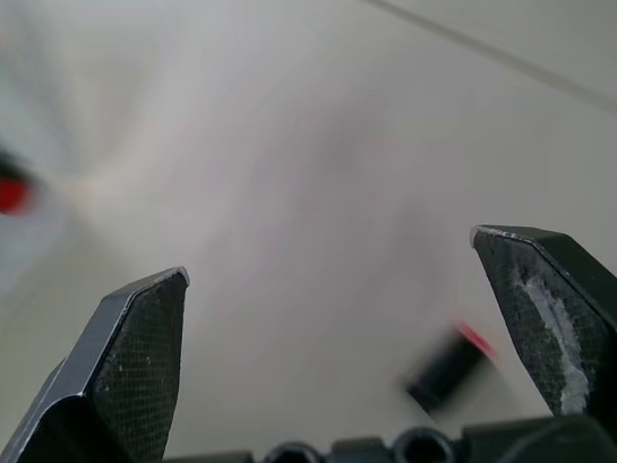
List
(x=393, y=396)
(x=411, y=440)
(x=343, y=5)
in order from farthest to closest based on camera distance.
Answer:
(x=343, y=5) → (x=393, y=396) → (x=411, y=440)

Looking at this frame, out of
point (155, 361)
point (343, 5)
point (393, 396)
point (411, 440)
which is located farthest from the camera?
point (343, 5)

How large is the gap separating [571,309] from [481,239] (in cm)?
3.4

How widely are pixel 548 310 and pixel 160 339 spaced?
0.069m

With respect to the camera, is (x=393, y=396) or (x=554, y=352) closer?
(x=554, y=352)

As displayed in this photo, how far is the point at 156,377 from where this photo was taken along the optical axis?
0.259ft

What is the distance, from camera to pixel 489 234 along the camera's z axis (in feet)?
0.318

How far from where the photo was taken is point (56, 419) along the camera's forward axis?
2.24 inches

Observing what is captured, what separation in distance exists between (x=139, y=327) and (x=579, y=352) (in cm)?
7.0

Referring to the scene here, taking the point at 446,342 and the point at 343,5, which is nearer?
the point at 446,342

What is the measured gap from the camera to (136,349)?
0.073 metres

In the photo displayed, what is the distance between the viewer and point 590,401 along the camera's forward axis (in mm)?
64

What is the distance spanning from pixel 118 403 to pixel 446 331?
146 mm

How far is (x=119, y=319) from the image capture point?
70mm

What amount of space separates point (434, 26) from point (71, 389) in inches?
9.82

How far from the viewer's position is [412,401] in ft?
0.578

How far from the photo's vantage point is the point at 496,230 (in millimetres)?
95

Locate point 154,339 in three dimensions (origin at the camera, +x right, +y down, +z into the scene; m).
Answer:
(-0.029, 0.020, 0.081)

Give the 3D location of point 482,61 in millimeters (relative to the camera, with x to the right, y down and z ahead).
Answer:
(91, -89, 238)

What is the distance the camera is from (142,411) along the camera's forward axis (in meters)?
0.071

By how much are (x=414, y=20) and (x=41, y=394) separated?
24.9 cm

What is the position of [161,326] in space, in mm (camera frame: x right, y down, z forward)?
(-29, 19, 86)

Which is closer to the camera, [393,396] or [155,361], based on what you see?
[155,361]
